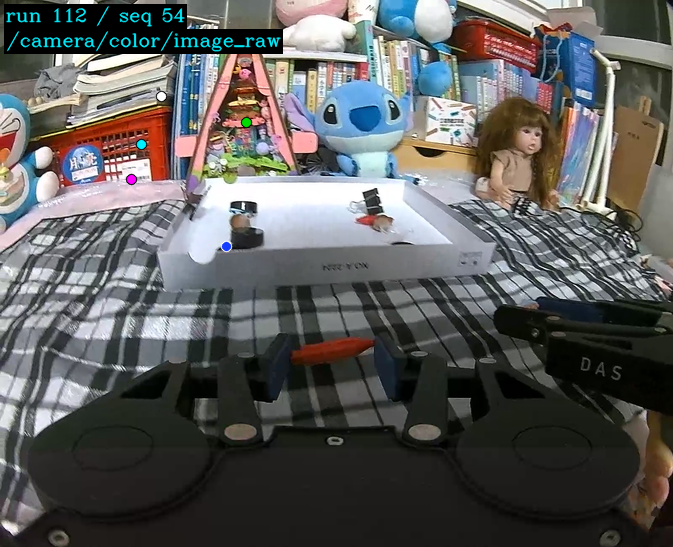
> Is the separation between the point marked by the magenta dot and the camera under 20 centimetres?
No
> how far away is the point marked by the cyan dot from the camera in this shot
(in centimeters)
45.4 centimetres
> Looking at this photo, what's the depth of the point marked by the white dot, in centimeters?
40.5 centimetres
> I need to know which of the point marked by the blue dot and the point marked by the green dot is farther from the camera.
The point marked by the green dot
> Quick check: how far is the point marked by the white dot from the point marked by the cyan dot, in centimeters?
9.9 centimetres
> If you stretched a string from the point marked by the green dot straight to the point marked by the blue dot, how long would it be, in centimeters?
23.8 centimetres
